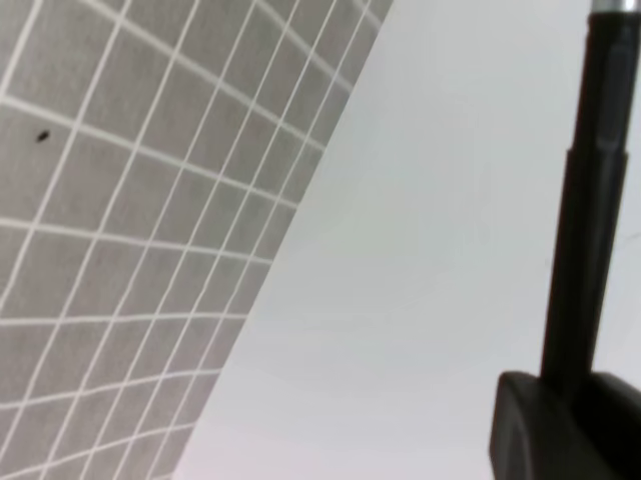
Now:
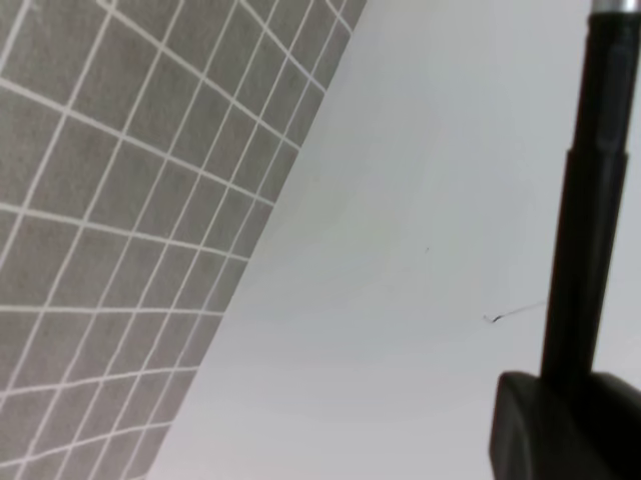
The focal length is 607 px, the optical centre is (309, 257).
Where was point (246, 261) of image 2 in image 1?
[270, 263]
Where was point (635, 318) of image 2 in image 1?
out of view
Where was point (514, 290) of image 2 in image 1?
hidden
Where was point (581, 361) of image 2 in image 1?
on the gripper
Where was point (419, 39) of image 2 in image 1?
out of view
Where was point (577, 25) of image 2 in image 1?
out of view
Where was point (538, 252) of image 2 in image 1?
hidden
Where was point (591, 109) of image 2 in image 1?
on the gripper
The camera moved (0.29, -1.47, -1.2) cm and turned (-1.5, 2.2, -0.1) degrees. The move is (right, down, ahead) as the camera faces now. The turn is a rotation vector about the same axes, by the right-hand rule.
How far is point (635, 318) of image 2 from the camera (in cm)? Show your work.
Same point in image 1: out of view, so can't triangulate
Depth by eye ≈ 37.9 cm
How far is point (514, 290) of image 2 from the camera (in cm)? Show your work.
Same point in image 1: hidden, so can't triangulate
Depth by eye ≈ 40.5 cm
